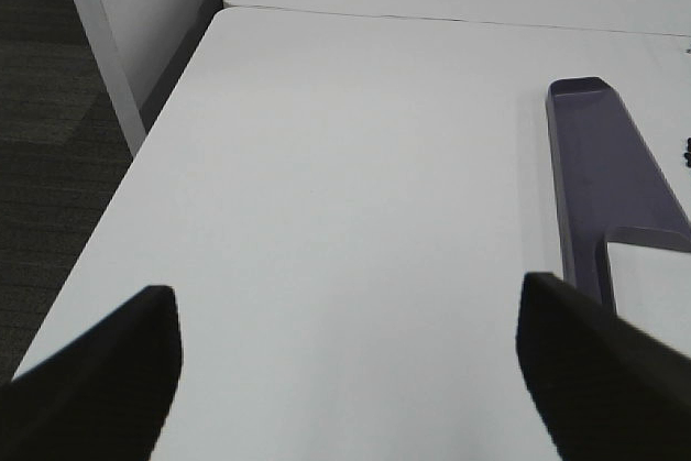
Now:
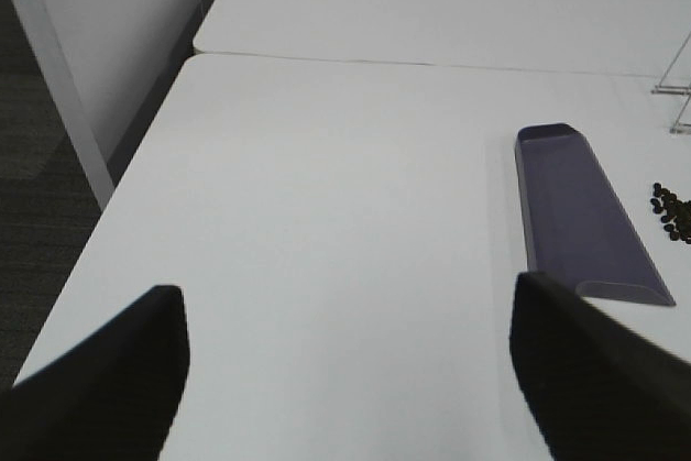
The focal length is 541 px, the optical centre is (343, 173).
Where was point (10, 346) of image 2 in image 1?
[39, 302]
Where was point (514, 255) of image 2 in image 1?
[543, 203]
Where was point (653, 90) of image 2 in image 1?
[688, 49]
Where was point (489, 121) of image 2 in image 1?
[519, 76]
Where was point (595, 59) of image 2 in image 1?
[630, 18]
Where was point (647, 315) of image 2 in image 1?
[676, 262]
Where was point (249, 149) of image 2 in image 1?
[278, 98]
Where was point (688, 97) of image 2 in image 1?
out of view
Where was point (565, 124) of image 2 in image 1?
[597, 79]
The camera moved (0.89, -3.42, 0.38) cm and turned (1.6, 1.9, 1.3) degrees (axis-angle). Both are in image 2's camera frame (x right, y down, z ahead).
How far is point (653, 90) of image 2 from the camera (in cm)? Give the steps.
In image 1: (688, 49)
Lens distortion: small
Corrected for the turn = (688, 49) rotated by (-1.6, -1.9, -1.3) degrees = (659, 60)
Parallax in y = 60 - 90 = -30 px
Pixels from centre = 60 - 173 = -113 px
Depth = (focal length * move down - pixels from centre * move ahead) / parallax = (541 * (-3.42) - (-113) * 0.38) / (-30) = (-1850.22 - (-42.94)) / (-30) = -1807.28 / (-30) = 60.2 cm
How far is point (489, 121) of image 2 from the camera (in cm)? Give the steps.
In image 1: (519, 76)
Lens distortion: small
Corrected for the turn = (519, 76) rotated by (-1.6, -1.9, -1.3) degrees = (497, 89)
Parallax in y = 89 - 121 = -32 px
Pixels from centre = 89 - 173 = -84 px
Depth = (focal length * move down - pixels from centre * move ahead) / parallax = (541 * (-3.42) - (-84) * 0.38) / (-32) = (-1850.22 - (-31.92)) / (-32) = -1818.3 / (-32) = 56.8 cm
